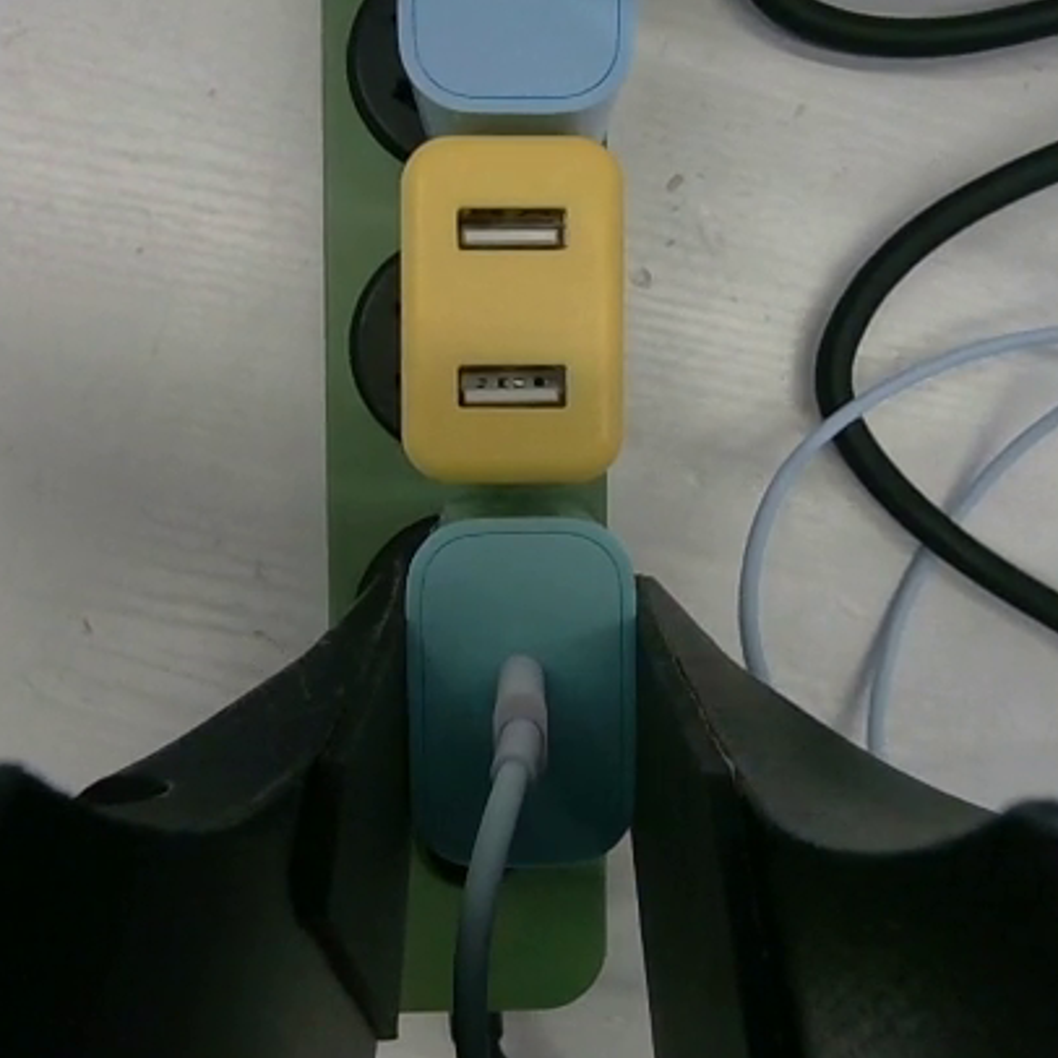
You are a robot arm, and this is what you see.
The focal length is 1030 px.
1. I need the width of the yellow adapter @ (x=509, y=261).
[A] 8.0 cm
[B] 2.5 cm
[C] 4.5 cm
[B] 2.5 cm
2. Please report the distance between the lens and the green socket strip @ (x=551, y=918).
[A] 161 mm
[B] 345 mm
[A] 161 mm
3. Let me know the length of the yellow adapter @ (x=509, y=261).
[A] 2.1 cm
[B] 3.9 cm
[B] 3.9 cm
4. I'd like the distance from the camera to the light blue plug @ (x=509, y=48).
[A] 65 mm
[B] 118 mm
[B] 118 mm
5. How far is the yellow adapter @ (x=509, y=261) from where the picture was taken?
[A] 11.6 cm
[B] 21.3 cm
[A] 11.6 cm
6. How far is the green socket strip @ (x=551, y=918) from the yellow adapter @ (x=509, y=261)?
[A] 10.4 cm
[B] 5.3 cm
[A] 10.4 cm
